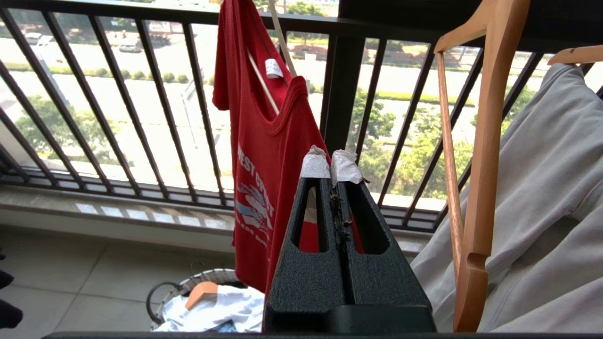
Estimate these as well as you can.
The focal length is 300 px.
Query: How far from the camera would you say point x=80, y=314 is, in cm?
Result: 138.4 cm
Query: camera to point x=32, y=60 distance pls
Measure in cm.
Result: 99.6 cm
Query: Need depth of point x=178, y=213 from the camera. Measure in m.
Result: 1.406 m
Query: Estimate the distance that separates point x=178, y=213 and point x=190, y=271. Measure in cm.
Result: 31.7 cm
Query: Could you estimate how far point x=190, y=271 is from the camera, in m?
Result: 1.502 m
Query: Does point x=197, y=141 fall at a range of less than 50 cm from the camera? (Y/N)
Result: N
